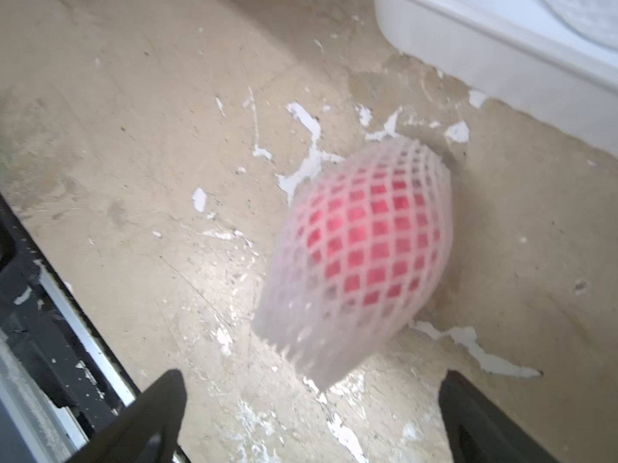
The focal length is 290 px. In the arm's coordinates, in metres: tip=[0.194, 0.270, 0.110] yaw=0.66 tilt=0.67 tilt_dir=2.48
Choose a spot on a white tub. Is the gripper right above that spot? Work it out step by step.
White tub: at (467, 17)
Spot straight below the gripper: (342, 332)
Offset right in the picture ~ 0.067 m
Offset up in the picture ~ 0.147 m
Picture right, in the arm's axes = (cos(yaw), sin(yaw)) = (cos(0.66), sin(0.66)) = (0.790, 0.613)
Picture up, in the arm's axes = (-sin(yaw), cos(yaw)) = (-0.613, 0.790)
Move = offset right * picture right + offset up * picture up = 0.067 * (0.790, 0.613) + 0.147 * (-0.613, 0.790) = (-0.037, 0.157) m
New position = tip + move = (0.194, 0.270) + (-0.037, 0.157) = (0.157, 0.427) m
Distance to move = sqrt((-0.037)**2 + 0.157**2) = 0.161 m
Lined up (within 0.02 m)? 0.161 >= 0.02, so no
